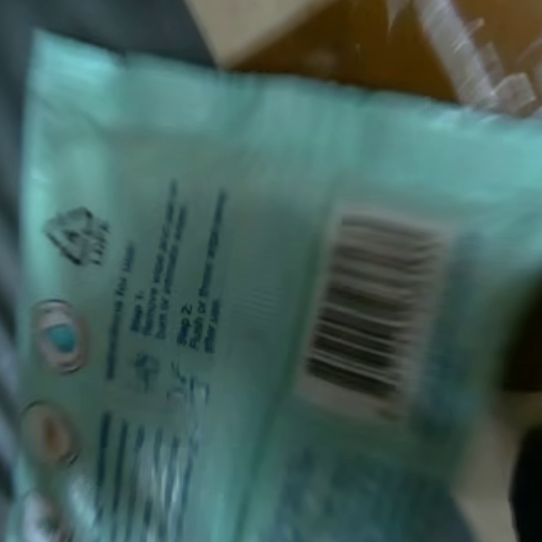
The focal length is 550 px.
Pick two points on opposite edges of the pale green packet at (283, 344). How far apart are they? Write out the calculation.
Actual size ≈ 8.2 cm
Edges: (22, 299), (492, 380)
Size in pixels = √((492 - 22)² + (380 - 299)²) = 477 px
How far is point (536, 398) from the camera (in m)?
0.09
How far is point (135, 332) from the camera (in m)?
0.10
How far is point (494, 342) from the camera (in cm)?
8.2
